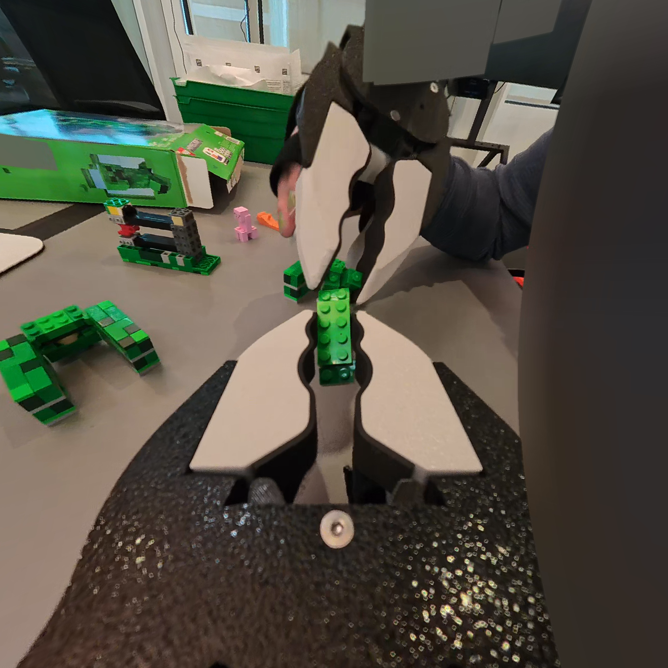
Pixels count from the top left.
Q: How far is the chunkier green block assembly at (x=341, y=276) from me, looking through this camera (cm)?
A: 14.5 centimeters
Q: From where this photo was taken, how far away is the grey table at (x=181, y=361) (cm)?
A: 21.6 centimeters
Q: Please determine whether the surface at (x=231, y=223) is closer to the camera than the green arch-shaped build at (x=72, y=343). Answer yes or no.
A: no
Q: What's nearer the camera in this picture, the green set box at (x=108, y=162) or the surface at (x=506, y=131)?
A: the green set box at (x=108, y=162)
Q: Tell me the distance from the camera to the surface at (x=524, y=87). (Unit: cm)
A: 302.9 centimeters
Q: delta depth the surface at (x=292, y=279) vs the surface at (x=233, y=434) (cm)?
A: 20.0 centimeters
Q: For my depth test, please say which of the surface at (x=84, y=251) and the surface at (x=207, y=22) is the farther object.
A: the surface at (x=207, y=22)
